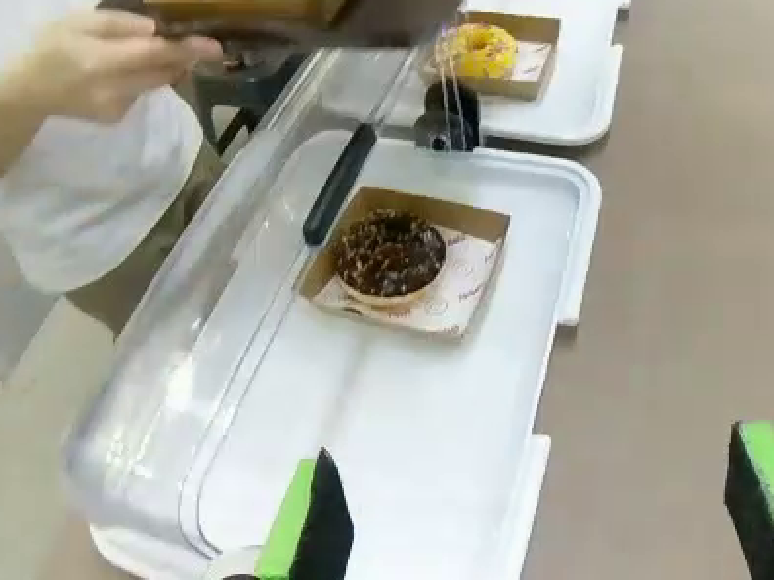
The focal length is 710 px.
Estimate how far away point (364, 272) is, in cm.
56.3
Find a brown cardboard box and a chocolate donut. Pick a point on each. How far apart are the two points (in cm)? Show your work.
Brown cardboard box: pixel (475, 231), depth ≈ 61.1 cm
Chocolate donut: pixel (387, 258), depth ≈ 57.4 cm
Gap across the image ≈ 7.5 cm
Depth gap = 61.1 - 57.4 = 3.7 cm
Distance = √(gap across the image² + depth gap²) = √(7.5² + 3.7²) = 8.4 cm
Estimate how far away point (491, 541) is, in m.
0.440
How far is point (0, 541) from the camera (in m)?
1.280
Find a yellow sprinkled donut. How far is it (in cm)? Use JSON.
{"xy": [479, 49], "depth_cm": 77.0}
